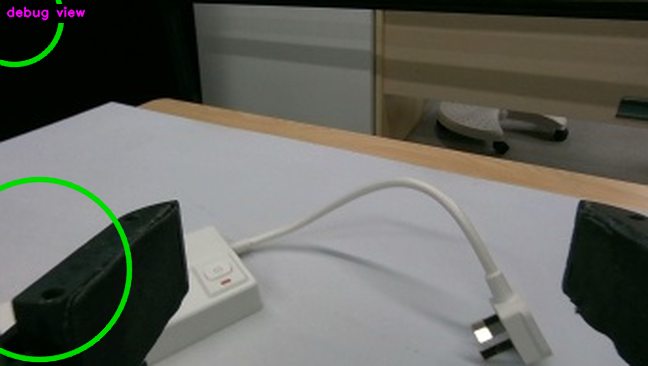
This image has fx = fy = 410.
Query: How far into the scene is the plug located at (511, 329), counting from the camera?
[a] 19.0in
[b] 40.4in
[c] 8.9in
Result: c
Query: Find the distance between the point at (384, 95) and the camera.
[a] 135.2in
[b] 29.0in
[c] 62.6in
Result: c
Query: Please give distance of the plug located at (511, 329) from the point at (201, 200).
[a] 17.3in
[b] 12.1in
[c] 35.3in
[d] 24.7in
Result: b
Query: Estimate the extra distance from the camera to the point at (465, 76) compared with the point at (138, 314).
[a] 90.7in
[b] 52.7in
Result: b
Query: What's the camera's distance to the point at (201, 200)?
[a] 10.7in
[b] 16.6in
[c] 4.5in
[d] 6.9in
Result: b
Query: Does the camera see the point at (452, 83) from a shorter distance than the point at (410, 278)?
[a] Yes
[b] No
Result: b
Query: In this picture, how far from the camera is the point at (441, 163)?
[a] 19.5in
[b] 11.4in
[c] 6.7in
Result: a
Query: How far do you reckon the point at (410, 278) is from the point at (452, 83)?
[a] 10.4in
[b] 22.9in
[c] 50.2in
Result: c
